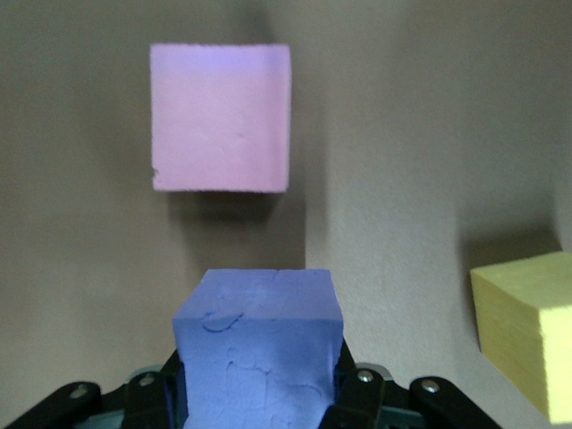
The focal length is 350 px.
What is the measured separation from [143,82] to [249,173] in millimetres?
107

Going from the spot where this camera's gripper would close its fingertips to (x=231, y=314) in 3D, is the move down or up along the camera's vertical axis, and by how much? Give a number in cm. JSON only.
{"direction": "up", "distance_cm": 2.4}

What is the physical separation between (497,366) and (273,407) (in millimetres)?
153

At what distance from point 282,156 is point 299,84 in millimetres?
74

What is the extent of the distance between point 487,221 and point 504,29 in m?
0.11

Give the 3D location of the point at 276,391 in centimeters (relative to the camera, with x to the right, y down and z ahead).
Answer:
(-0.4, 6.5, 12.7)

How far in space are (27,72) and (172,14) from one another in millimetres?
94

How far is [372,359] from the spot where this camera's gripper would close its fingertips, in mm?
98

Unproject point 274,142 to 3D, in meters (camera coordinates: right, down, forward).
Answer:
(-0.006, -0.032, 0.150)

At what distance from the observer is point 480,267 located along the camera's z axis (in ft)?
0.70

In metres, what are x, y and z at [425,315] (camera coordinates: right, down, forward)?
(0.089, 0.064, 0.222)

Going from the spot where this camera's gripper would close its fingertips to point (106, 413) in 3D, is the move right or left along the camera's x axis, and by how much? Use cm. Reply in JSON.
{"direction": "left", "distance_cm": 4.4}

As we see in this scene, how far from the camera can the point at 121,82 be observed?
206 millimetres

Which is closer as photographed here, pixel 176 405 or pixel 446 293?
pixel 176 405

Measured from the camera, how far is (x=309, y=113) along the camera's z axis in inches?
8.10

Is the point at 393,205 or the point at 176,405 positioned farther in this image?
the point at 393,205

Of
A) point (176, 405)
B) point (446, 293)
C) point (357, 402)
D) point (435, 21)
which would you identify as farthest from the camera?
point (446, 293)

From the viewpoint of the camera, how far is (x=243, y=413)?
129 millimetres

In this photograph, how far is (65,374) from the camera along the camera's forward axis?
233 millimetres

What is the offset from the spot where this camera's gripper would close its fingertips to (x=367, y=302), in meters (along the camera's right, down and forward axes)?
(0.062, -0.004, 0.058)

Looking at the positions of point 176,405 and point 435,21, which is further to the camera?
point 435,21

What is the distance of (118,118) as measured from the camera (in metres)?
0.21

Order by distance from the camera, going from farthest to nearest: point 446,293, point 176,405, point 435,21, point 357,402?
1. point 446,293
2. point 435,21
3. point 176,405
4. point 357,402

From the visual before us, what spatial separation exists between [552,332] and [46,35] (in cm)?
31.1

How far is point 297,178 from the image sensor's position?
21.1cm

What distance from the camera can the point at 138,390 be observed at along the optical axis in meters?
0.11

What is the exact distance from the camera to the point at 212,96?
148 millimetres
